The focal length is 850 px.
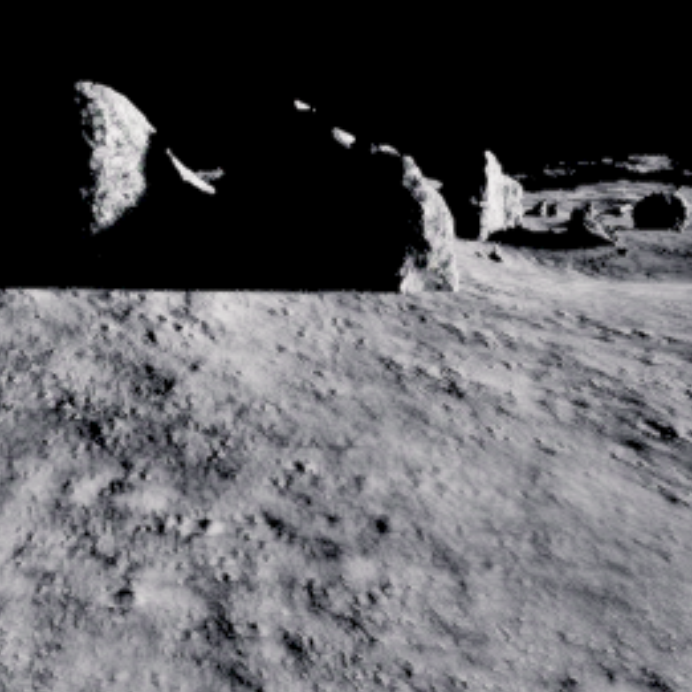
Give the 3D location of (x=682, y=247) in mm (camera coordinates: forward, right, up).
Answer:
(78953, 29992, 8292)

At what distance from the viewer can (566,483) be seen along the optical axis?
17.3 m

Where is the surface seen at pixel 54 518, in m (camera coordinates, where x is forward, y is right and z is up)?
(14.57, -5.18, -3.09)

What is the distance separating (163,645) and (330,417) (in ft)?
33.4

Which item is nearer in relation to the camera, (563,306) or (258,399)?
(258,399)

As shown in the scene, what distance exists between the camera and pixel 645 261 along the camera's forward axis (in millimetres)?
73422

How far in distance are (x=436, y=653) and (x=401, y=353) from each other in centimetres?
1592

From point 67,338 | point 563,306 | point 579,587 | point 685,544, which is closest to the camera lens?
point 579,587

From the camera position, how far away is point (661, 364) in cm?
2689

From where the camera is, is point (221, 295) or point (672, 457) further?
point (221, 295)

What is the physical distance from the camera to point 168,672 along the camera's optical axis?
411 inches

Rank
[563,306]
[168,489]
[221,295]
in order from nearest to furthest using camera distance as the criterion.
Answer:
[168,489], [221,295], [563,306]

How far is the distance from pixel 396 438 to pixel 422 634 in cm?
806

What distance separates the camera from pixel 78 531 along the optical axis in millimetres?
14186

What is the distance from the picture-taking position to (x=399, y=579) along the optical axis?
43.5 ft

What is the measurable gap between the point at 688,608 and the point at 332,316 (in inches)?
768

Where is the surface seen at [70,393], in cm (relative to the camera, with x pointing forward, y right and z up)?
(2085, -690, -126)

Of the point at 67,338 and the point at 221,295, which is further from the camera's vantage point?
the point at 221,295

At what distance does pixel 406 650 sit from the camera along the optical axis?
37.0 ft

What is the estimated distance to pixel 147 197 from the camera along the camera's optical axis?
31824mm

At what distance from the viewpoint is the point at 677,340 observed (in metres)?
30.2

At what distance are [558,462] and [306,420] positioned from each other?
5959 millimetres

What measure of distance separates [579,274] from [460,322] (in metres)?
39.5
